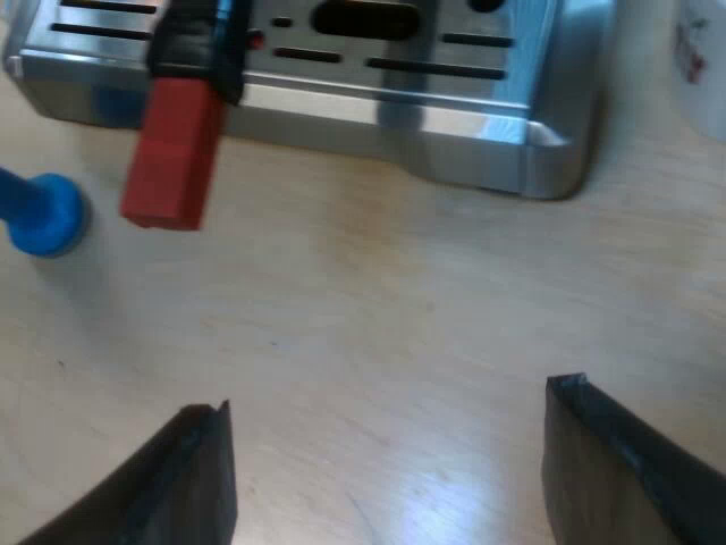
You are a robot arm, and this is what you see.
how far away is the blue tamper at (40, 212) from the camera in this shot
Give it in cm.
39.6
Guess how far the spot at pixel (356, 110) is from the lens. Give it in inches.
12.8
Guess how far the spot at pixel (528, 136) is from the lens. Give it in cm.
30.0
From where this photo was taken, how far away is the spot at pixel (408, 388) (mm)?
340
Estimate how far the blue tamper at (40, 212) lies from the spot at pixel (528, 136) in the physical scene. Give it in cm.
27.3
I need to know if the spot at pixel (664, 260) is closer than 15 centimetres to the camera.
No
